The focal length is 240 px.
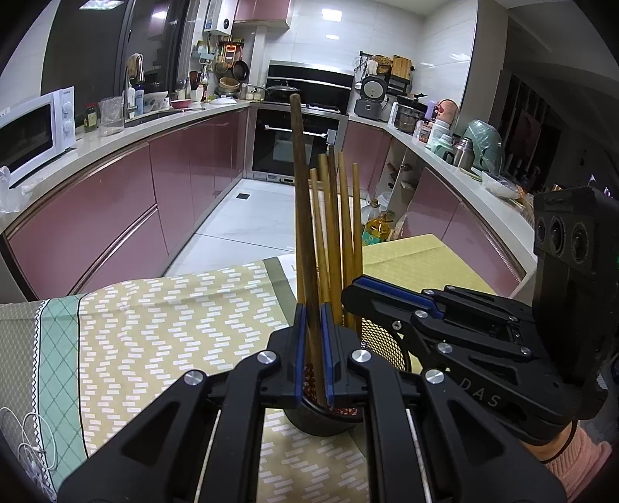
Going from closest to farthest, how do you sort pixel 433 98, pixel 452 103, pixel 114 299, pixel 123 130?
pixel 114 299, pixel 123 130, pixel 452 103, pixel 433 98

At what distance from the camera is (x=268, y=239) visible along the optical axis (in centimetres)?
157.7

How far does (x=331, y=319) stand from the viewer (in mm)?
109

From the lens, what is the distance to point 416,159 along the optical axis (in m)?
1.29

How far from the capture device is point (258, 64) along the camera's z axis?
6.281 ft

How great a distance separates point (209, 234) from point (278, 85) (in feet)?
5.47

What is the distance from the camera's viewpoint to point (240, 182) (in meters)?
2.22

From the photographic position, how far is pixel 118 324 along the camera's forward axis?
20.0 centimetres

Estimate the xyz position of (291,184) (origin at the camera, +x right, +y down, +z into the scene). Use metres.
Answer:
(-0.201, -0.654, 2.310)

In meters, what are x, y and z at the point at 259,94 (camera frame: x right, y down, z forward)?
(-0.526, -1.584, 2.023)

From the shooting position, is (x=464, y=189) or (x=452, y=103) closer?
(x=464, y=189)

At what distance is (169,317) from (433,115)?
72.63 inches

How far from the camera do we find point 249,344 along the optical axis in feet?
0.78

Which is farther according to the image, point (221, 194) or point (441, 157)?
point (221, 194)

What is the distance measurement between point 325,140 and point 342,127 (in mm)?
200

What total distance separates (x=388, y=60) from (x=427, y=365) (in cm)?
274.2

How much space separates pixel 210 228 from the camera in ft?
5.09

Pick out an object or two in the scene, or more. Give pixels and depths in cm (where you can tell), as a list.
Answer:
- patterned cloth [174, 310]: 24.1 cm
- dark stick [304, 217]
